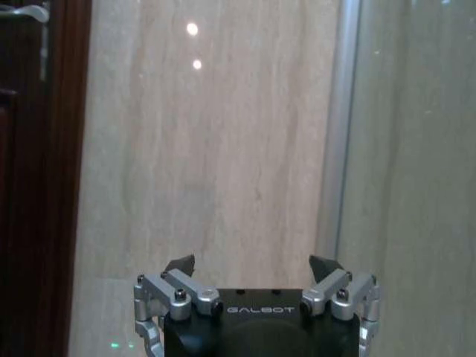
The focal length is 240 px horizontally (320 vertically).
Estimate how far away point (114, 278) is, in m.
0.49
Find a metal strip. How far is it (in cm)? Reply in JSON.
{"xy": [347, 31], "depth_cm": 52.2}
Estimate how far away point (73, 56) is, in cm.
44.6
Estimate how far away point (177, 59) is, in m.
0.49
